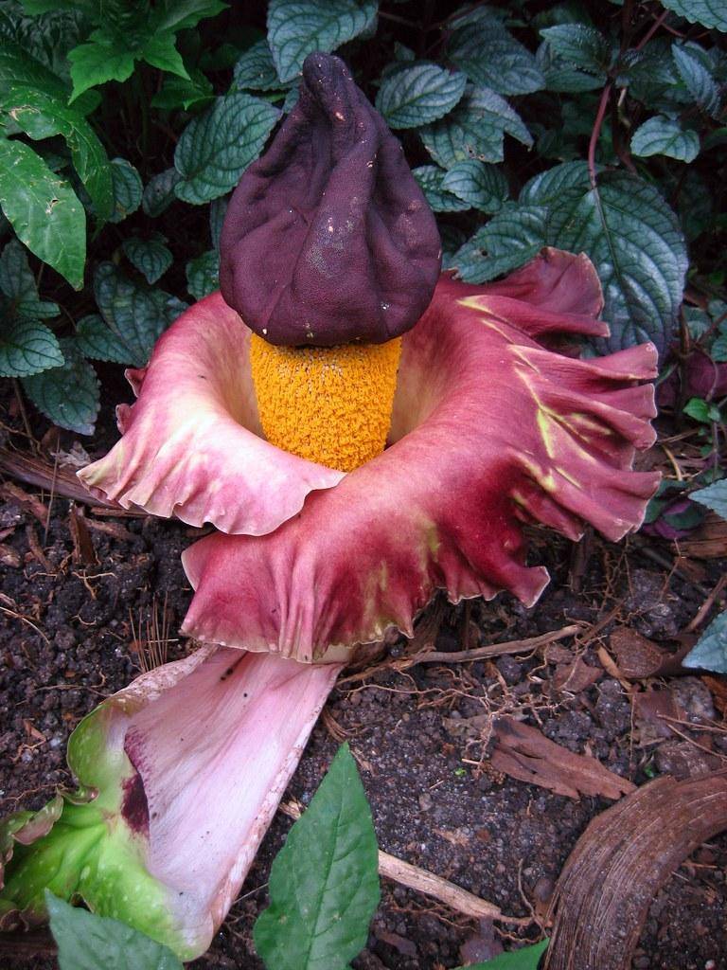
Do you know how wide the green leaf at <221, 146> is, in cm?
I'd put it at 5.1cm.

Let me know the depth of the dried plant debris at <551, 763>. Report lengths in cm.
Close to 80.0cm.

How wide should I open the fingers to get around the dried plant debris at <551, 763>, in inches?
Looks like 1.2in.

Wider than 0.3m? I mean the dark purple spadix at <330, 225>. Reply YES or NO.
NO

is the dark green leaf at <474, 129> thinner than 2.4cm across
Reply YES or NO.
NO

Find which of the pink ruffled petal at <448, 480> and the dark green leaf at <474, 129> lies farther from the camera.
It's the dark green leaf.

